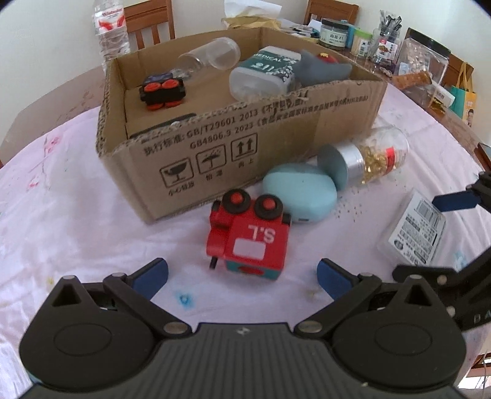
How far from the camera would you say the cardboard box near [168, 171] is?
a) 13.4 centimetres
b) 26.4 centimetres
a)

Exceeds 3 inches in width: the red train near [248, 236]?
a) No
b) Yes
a)

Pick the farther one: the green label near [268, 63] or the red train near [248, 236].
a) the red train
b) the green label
b)

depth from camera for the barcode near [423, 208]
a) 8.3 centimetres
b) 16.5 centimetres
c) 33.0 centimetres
b)

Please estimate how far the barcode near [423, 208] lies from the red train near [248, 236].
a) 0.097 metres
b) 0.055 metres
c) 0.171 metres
c)

